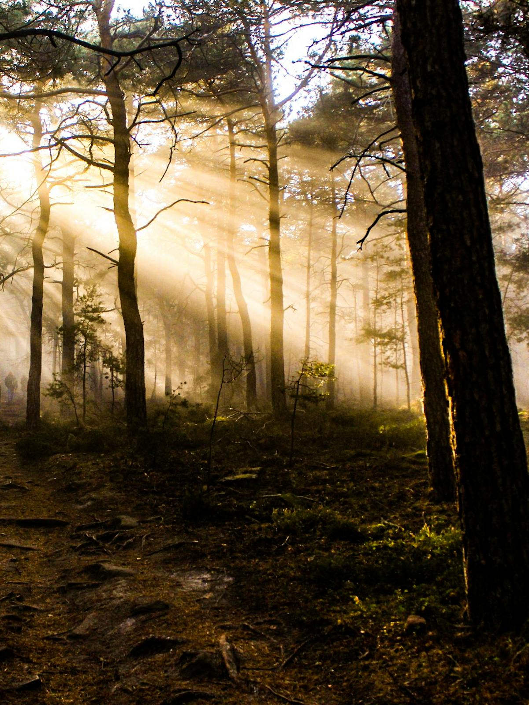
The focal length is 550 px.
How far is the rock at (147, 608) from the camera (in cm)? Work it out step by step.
Edge pixels: (129, 612), (169, 604)
Real size ≈ 37.5 cm
Apparent size = sqrt((169 - 129)^2 + (612 - 604)^2) = 41 px
Depth = focal length * real size / apparent size = 550 * 37.5 / 41 = 503.0 cm
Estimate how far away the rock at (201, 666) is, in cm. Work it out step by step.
Edge pixels: (176, 665), (224, 665)
Real size ≈ 35.7 cm
Apparent size = 224 - 176 = 48 px
Depth = focal length * real size / apparent size = 550 * 35.7 / 48 = 409.1 cm
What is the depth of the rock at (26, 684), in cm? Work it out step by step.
Edge pixels: (10, 689), (40, 678)
Real size ≈ 23.8 cm
Apparent size = sqrt((40 - 10)^2 + (689 - 678)^2) = 32 px
Depth = focal length * real size / apparent size = 550 * 23.8 / 32 = 409.1 cm
